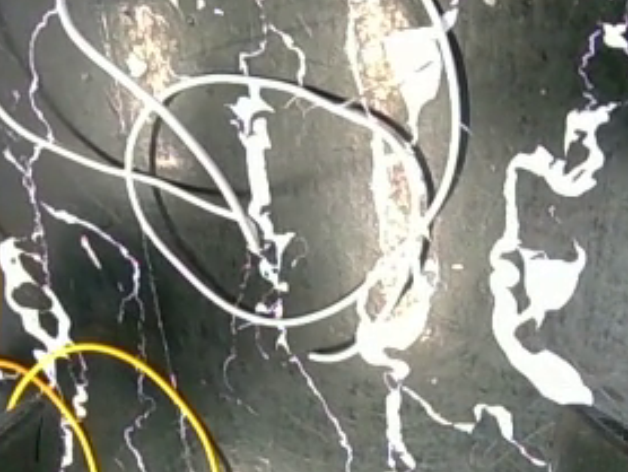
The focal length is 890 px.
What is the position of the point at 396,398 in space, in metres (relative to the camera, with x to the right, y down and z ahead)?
(0.023, 0.047, 0.250)

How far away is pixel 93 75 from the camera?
25.4cm

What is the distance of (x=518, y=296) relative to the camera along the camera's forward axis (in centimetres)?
22.3

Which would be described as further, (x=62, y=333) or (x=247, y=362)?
(x=62, y=333)

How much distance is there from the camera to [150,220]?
0.866 feet

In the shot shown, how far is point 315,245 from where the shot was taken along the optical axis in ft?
0.797

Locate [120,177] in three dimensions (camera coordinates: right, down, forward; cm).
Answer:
(-5.7, -1.7, 26.3)

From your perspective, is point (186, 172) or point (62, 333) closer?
point (186, 172)

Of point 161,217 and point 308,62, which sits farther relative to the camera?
point 161,217

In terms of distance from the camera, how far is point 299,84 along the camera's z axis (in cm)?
22.7

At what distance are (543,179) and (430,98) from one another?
0.108 ft

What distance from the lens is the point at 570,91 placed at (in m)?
0.200

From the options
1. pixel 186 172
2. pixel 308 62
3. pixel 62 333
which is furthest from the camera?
pixel 62 333

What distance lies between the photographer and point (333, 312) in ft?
0.815

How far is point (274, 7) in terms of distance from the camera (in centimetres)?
22.3

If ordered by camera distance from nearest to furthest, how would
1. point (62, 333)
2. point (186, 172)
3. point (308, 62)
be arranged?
point (308, 62)
point (186, 172)
point (62, 333)

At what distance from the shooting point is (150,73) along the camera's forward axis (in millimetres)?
245

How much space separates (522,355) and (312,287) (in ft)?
0.199

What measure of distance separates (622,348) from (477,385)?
0.040m

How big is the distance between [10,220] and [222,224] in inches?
3.21

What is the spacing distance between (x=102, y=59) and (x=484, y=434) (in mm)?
149

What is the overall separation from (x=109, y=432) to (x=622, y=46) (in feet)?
0.694

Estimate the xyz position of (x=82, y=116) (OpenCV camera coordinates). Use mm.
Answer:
(-67, -34, 261)
